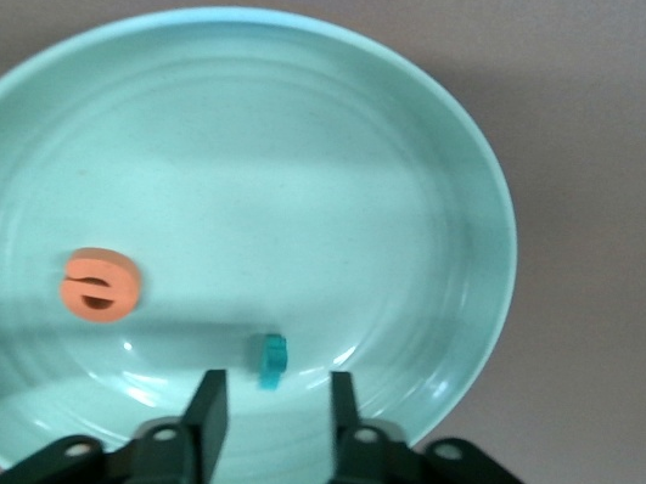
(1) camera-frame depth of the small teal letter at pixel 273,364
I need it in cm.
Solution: 18.4
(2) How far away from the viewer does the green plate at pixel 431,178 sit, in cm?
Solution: 16.4
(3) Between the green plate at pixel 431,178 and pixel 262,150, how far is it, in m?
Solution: 0.059
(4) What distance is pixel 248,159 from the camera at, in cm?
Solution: 15.5
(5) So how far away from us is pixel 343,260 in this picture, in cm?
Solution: 18.0
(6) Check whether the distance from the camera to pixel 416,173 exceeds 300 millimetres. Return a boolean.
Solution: False
